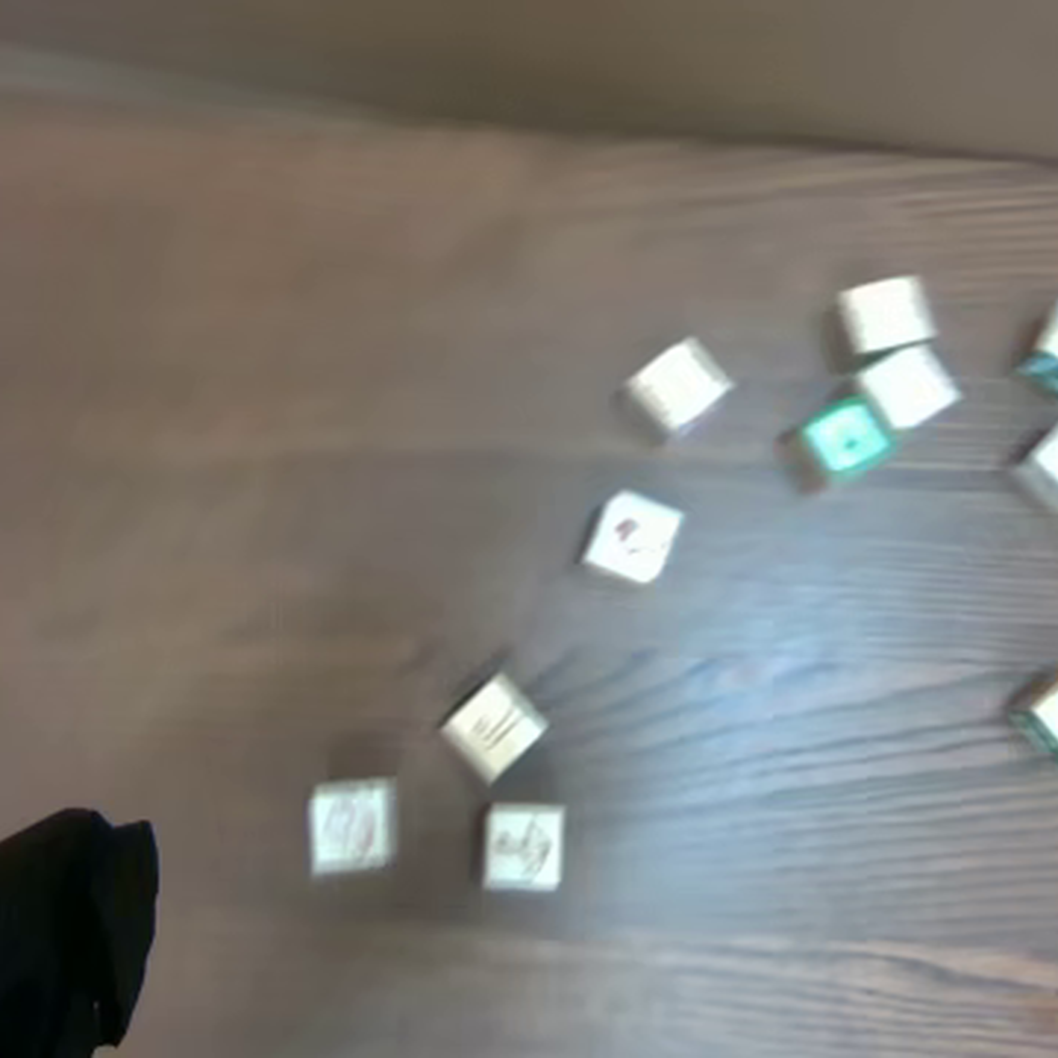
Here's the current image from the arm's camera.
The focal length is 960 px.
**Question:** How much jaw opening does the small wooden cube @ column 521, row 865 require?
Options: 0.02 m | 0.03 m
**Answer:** 0.03 m

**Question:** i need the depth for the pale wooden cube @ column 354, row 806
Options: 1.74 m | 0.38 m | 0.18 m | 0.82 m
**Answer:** 0.38 m

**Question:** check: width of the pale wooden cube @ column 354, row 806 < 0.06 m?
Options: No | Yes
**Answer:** Yes

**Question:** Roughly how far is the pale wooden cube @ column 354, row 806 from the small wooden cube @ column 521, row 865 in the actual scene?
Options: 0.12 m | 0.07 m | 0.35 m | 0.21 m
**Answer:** 0.07 m

